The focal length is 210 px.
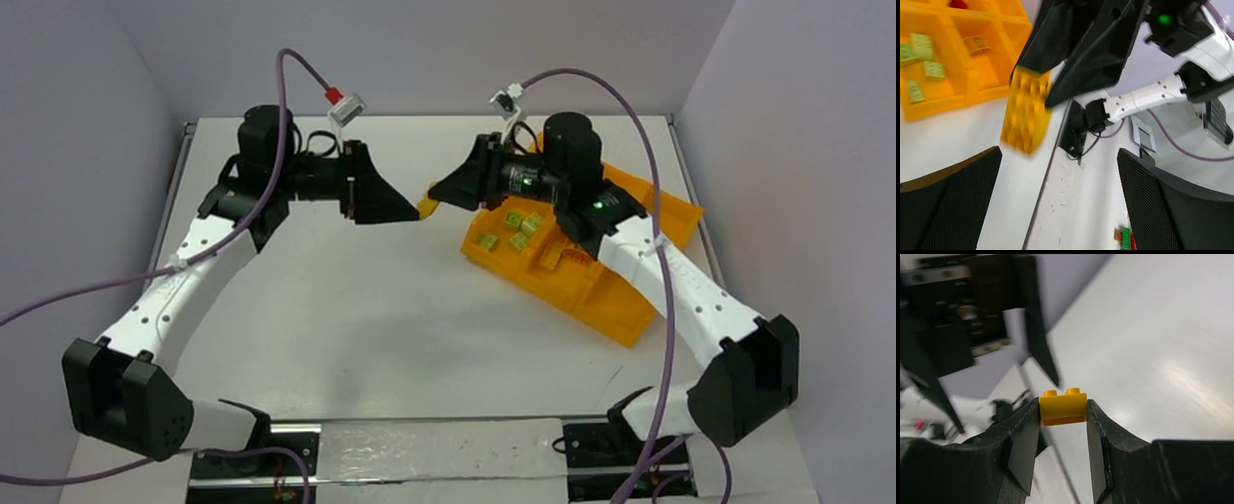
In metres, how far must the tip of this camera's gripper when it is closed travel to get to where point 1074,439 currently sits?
0.395

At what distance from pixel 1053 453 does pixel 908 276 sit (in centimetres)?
48.5

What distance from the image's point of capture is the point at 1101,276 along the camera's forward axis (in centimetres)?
67.3

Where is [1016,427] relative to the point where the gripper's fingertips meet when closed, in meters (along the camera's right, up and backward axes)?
(-0.019, -0.004, 0.058)

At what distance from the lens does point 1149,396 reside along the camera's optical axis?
42.6 cm

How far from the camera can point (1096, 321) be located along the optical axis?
61.3 centimetres

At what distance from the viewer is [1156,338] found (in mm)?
462

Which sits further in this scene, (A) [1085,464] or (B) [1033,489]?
(B) [1033,489]

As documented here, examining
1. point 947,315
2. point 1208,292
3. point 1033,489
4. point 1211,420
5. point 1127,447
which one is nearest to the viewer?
point 1127,447

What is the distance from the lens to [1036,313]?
0.630 feet

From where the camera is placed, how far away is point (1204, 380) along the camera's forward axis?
0.367m

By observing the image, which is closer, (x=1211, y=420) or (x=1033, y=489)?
(x=1211, y=420)

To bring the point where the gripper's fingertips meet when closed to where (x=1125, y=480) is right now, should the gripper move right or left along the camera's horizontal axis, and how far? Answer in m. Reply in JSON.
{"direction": "right", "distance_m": 0.020}

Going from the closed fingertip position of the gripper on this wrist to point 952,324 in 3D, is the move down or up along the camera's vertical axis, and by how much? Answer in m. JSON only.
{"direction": "up", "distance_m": 0.067}

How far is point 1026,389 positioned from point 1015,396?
65mm

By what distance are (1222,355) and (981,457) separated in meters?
0.430

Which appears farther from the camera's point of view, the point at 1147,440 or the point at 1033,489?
the point at 1033,489

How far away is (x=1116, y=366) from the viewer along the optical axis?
1.674ft

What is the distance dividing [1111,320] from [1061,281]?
262mm

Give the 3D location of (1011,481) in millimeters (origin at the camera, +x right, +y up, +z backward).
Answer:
(-23, -41, -79)

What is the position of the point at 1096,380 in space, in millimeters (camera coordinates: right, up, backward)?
(66, -7, -536)

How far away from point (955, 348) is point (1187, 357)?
1.305ft

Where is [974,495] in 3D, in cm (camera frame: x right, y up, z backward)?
(-2.7, -3.3, -5.6)

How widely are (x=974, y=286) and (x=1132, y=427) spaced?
1.237 feet

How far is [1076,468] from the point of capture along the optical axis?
0.485m

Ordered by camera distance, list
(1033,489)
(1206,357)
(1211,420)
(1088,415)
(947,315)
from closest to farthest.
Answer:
(1088,415)
(947,315)
(1211,420)
(1206,357)
(1033,489)

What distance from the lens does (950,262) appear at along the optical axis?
6.37 inches
